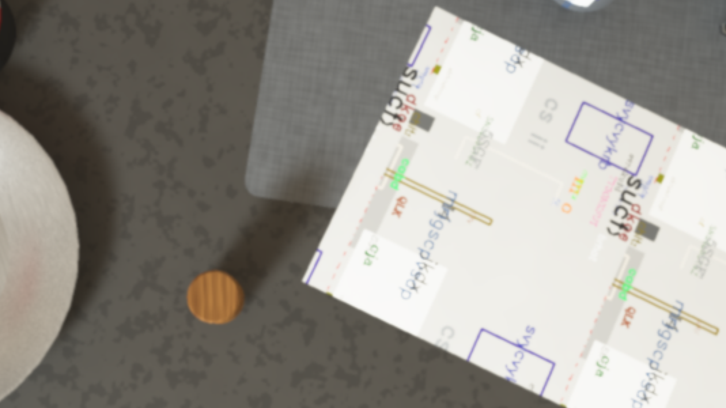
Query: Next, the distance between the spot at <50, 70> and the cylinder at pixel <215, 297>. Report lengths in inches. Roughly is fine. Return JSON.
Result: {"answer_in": 8}
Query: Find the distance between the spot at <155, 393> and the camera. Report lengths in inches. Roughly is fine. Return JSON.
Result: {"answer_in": 28}
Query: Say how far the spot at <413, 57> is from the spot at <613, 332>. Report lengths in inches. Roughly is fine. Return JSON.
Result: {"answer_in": 9}
